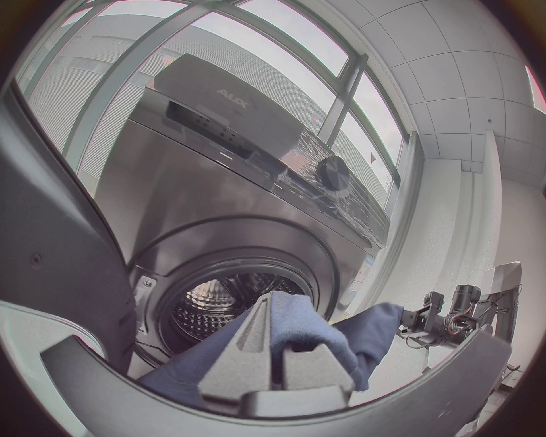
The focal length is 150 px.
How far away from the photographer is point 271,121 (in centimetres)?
17.3

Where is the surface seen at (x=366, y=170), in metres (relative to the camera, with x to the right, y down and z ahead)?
(1.011, -0.513, 1.406)

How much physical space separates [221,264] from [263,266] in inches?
2.47

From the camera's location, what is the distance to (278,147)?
17.9 cm

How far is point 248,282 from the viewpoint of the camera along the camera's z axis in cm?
55.0

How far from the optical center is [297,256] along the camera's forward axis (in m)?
0.25

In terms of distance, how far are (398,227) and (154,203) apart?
2.20 meters

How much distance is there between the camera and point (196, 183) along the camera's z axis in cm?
15.9

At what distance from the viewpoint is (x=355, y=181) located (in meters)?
0.26

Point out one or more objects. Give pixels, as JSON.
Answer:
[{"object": "panel ceiling", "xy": [473, 63]}]

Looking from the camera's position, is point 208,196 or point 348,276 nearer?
point 208,196

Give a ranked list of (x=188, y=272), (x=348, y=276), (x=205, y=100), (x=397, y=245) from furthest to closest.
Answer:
(x=397, y=245) → (x=348, y=276) → (x=188, y=272) → (x=205, y=100)

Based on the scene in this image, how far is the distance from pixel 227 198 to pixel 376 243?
361mm

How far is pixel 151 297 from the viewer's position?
163 mm

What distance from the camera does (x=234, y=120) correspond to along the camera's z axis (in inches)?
5.94

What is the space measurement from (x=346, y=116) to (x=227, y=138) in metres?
1.48

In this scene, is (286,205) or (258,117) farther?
(286,205)

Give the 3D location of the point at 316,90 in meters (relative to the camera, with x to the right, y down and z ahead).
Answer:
(0.370, -1.082, 0.987)
